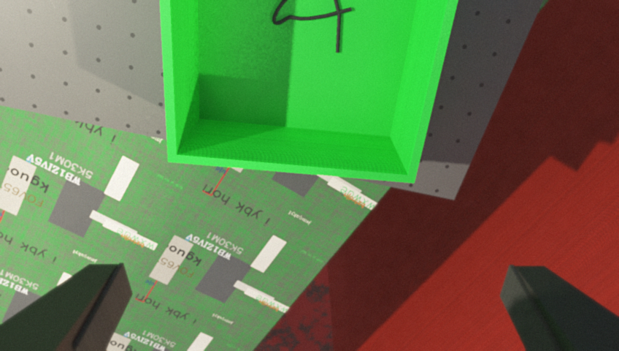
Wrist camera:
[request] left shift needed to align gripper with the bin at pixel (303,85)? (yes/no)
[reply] yes
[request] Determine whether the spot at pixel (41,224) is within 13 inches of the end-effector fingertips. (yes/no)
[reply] no
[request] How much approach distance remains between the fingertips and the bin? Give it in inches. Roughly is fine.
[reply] 11 inches
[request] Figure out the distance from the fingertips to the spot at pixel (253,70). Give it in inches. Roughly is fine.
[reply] 12 inches
